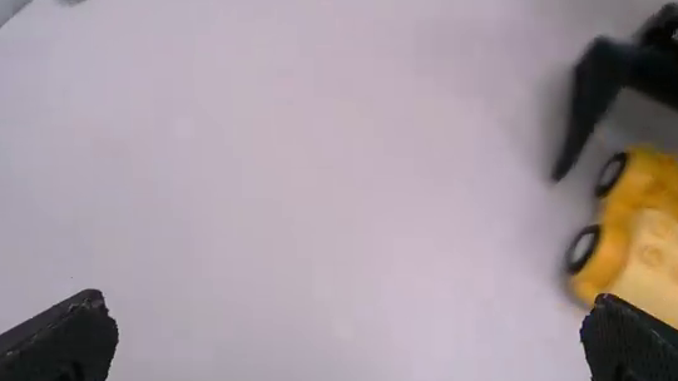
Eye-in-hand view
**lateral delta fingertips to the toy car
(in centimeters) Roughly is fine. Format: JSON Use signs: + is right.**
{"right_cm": 15}

